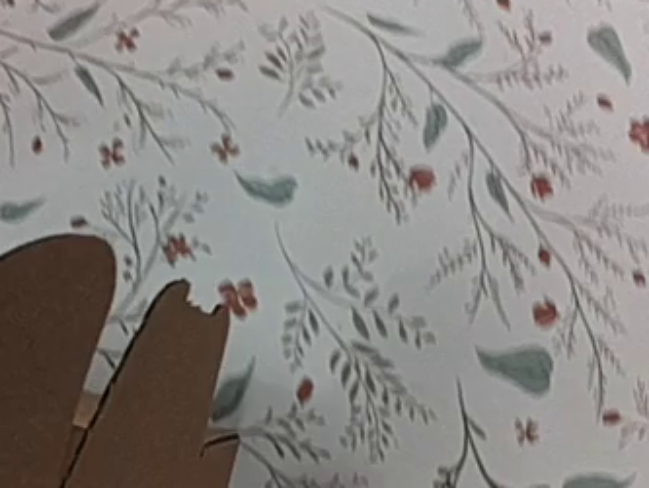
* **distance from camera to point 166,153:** 298 mm
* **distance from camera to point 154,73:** 310 mm
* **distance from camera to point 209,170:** 294 mm
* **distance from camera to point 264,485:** 258 mm
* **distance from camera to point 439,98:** 295 mm
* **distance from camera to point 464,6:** 307 mm
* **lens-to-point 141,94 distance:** 307 mm
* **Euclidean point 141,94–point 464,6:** 161 mm
